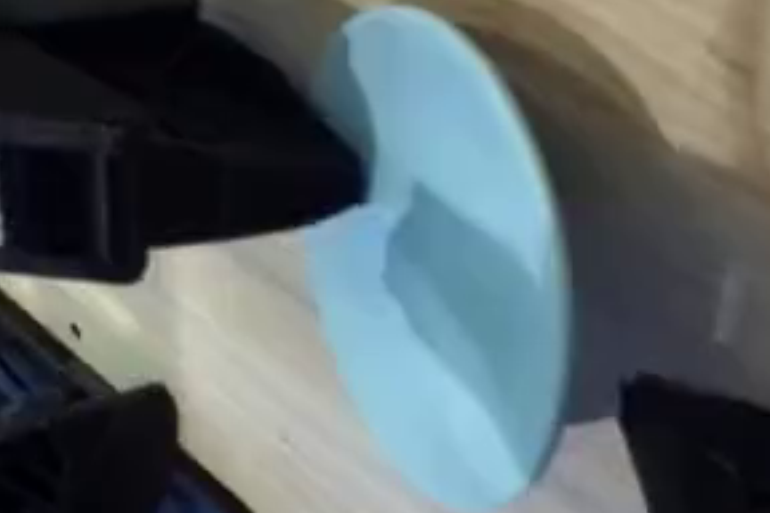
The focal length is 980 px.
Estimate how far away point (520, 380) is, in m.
0.195
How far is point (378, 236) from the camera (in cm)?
24.4
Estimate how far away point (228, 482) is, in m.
0.409
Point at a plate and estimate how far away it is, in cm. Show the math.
Location: (466, 356)
Opposite edges: (376, 5), (494, 505)
Apparent size = sqrt((494 - 376)^2 + (505 - 5)^2) = 514 px
Real size ≈ 11.1 cm
Distance from the camera = focal length * real size / apparent size = 980 * 11.1 / 514 = 21.2 cm
